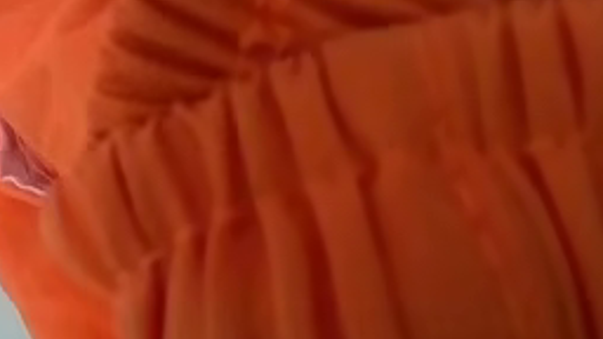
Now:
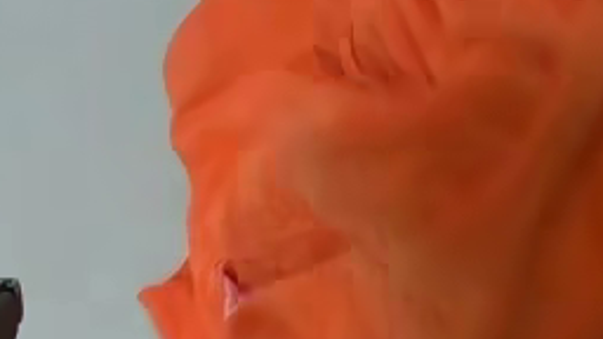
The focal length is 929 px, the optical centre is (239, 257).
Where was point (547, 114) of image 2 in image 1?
moved
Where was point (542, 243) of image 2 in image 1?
moved
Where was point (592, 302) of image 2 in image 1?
moved
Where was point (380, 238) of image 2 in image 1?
moved
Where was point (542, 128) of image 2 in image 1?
moved
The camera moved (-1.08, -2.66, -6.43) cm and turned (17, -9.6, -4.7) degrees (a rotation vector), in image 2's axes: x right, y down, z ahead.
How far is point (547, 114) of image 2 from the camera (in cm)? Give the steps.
Match in image 1: it moved, so can't triangulate
Depth by eye ≈ 8.6 cm
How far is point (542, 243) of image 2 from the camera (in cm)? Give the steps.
Match in image 1: it moved, so can't triangulate
Depth by eye ≈ 8.8 cm
